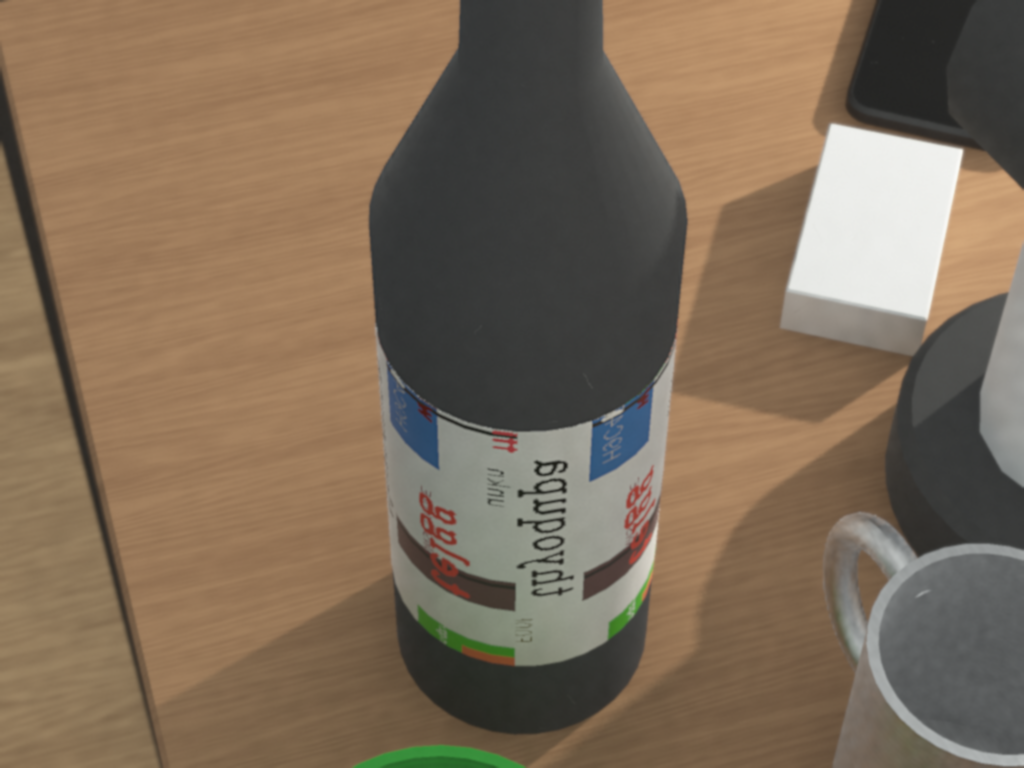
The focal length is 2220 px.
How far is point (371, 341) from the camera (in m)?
0.743
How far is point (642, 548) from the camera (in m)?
0.607
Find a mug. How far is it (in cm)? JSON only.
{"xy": [928, 651], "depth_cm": 62.0}
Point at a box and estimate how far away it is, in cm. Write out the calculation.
Location: (871, 240)
Endpoints: (803, 225), (940, 253)
Size in pixels = sqrt((940 - 803)^2 + (253 - 225)^2) = 140 px
True size ≈ 4.6 cm
Depth = focal length * true size / size in pixels = 2220 * 4.6 / 140 = 72.9 cm
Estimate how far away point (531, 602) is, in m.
0.595
